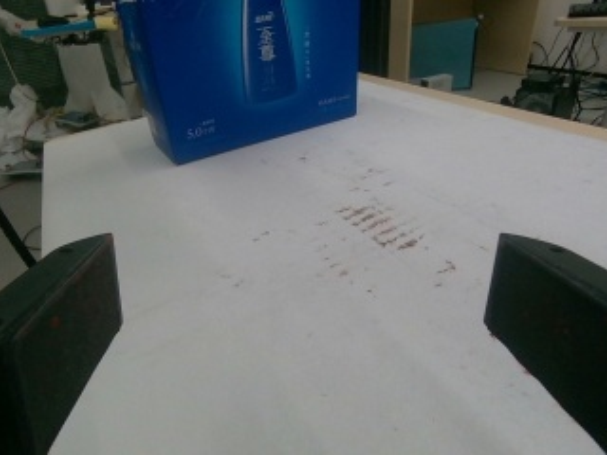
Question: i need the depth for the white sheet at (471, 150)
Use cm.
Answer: Approximately 41.7 centimetres

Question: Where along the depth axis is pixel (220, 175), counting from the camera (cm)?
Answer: Approximately 41.4 centimetres

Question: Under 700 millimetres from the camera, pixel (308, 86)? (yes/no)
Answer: Yes

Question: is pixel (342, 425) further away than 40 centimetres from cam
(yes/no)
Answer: No

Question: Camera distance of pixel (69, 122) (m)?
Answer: Approximately 2.478 metres

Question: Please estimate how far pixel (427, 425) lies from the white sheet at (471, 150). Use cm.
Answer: Approximately 30.6 centimetres

